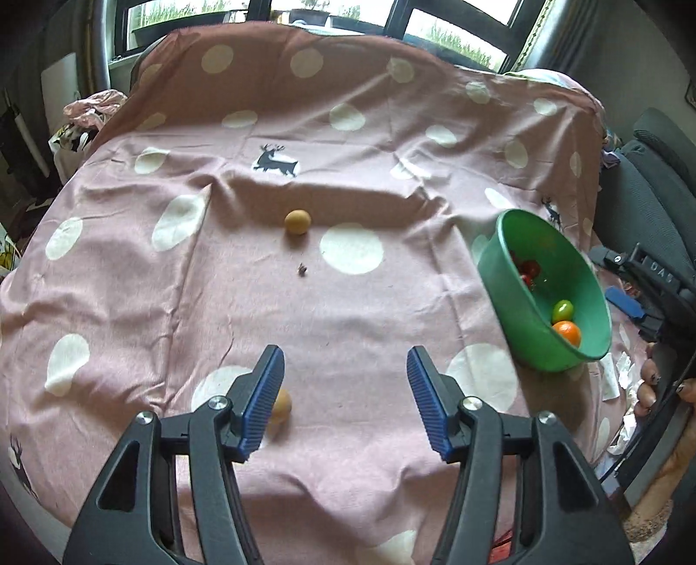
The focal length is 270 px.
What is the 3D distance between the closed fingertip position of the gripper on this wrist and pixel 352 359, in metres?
0.080

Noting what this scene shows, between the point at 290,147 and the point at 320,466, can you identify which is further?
the point at 290,147

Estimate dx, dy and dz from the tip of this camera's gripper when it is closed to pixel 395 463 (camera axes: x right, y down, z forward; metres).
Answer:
(0.029, 0.078, 0.009)

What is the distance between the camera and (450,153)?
450mm

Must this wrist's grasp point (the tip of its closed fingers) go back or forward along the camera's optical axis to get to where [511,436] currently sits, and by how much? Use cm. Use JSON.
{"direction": "back", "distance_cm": 7.0}

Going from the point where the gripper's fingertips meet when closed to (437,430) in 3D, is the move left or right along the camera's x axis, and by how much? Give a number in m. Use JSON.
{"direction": "right", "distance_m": 0.028}

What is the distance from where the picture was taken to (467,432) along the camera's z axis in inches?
2.58

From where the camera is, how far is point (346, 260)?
26.4 centimetres

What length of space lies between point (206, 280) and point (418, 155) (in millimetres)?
380

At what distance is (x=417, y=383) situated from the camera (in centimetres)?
9.9

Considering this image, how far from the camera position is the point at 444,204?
30.6 cm

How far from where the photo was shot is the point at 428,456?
0.465ft

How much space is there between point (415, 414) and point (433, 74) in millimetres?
644

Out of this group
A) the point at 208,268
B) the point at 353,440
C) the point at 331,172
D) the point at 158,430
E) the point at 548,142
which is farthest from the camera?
the point at 548,142

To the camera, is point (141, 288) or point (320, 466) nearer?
point (320, 466)

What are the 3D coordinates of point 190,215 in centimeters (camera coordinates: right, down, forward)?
(-15.1, -6.6, 21.6)

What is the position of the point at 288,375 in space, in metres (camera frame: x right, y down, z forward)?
(-0.045, 0.068, 0.188)

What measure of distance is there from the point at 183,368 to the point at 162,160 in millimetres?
299

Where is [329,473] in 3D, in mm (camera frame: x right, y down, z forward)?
(-13, 119, 137)

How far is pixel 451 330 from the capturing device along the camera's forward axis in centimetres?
23.0

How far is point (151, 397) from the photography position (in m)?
0.122

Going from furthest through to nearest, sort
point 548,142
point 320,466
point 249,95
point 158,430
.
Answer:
point 548,142
point 249,95
point 320,466
point 158,430

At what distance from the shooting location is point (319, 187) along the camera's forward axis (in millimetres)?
274

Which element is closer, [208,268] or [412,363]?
[412,363]

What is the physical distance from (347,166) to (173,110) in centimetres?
39.3

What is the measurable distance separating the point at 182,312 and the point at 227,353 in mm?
48

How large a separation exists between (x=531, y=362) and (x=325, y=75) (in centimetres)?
57.1
